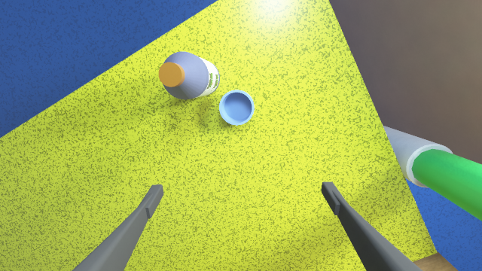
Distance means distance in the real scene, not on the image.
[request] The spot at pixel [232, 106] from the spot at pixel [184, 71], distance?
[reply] about 17 centimetres
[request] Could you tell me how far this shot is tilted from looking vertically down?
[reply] about 13°
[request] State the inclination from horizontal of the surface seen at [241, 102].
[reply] about 0°
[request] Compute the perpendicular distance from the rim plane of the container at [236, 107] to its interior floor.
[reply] about 3 centimetres
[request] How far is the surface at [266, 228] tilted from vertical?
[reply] about 90°
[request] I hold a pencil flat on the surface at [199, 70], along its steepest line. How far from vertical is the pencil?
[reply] about 31°
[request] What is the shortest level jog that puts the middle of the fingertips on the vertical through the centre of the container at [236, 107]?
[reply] about 4 centimetres
